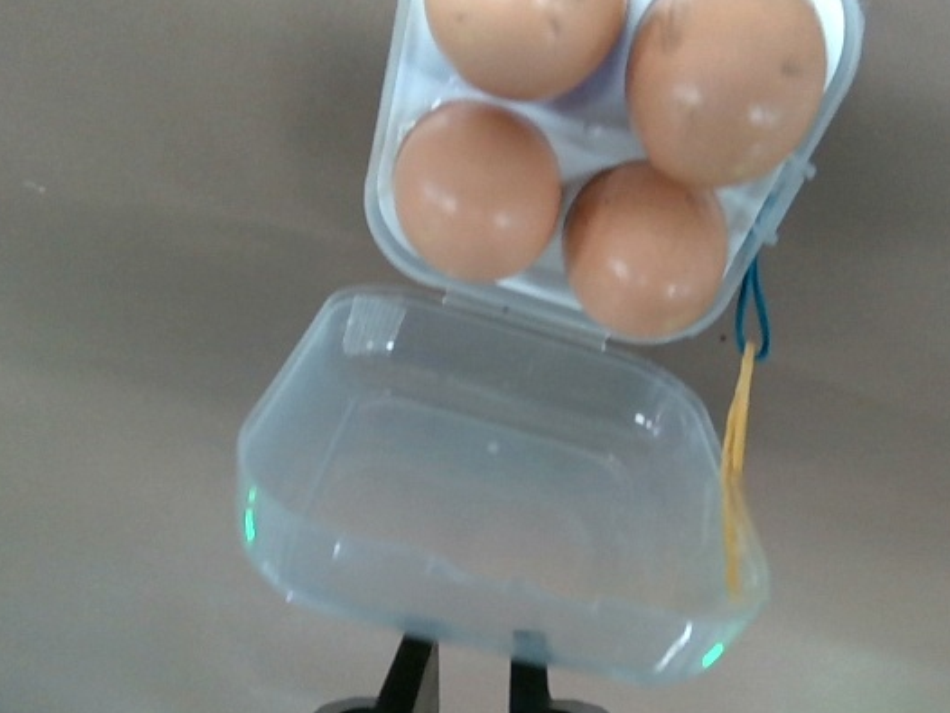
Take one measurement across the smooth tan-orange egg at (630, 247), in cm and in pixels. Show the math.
Physical size ~ 4.2 cm
Endpoints: (568, 219), (717, 287)
Size in the image = sqrt((717 - 568)**2 + (287 - 219)**2) = 164 px
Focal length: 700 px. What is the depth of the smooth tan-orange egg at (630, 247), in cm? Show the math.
Distance from the camera = focal length * physical size / size in the image = 700 * 4.2 / 164 = 17.9 cm
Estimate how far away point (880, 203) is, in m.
0.210
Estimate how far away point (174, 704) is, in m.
0.417
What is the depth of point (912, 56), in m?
0.186
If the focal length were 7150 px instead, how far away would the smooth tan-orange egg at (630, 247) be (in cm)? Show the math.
Distance from the camera = focal length * physical size / size in the image = 7150 * 4.2 / 164 = 183.1 cm
